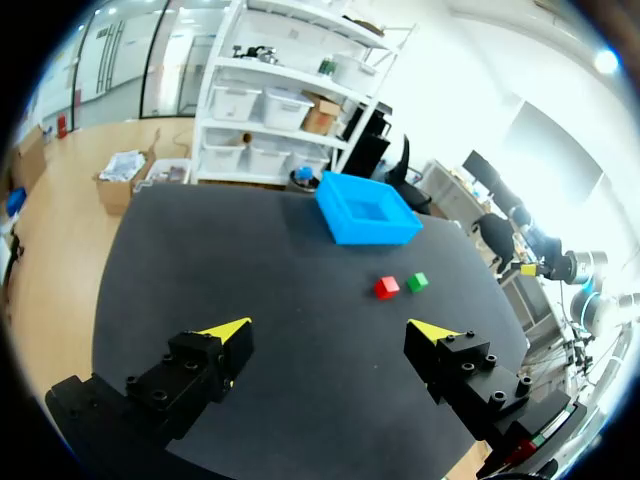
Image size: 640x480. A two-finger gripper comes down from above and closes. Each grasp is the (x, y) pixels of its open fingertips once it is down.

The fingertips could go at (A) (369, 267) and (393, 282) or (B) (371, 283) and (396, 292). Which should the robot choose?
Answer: B

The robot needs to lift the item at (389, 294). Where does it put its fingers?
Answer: [[374, 278], [394, 302]]

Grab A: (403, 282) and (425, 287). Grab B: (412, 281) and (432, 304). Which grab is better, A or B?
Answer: A

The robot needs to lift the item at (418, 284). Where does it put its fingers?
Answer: [[405, 272], [424, 295]]

